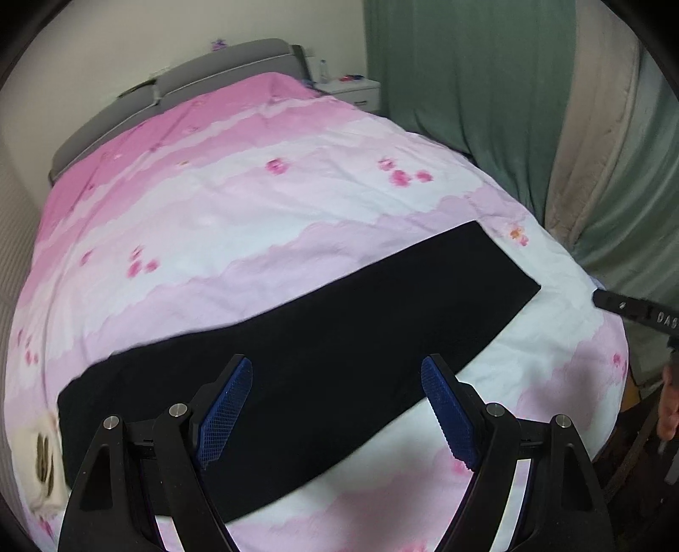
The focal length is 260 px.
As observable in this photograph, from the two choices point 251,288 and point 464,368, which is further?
point 251,288

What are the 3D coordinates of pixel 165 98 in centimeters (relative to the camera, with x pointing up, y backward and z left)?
(107.3, -93.4, 96.2)

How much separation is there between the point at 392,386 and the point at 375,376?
0.97 inches

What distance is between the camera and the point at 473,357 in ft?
1.02

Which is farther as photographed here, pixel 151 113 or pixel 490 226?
pixel 151 113

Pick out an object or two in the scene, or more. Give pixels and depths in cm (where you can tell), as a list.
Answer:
- white nightstand (352, 91): 141.9 cm
- pink flowered duvet (237, 212): 46.0 cm
- grey headboard (178, 89)
- folded beige garment (40, 458)

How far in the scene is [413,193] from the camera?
47.2 cm

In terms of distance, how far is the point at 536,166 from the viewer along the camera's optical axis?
2.777 feet

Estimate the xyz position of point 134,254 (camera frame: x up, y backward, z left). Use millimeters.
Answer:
(70, -422, 420)

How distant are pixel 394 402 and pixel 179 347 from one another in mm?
307

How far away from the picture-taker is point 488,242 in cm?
41.4

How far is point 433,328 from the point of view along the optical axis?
13.25 inches

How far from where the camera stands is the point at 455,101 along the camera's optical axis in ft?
3.44

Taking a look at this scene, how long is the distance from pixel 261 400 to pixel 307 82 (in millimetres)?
1698

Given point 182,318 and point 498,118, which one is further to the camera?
point 498,118

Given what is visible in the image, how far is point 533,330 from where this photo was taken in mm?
315

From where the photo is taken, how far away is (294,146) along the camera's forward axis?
0.58m

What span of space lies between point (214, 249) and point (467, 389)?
43.9 centimetres
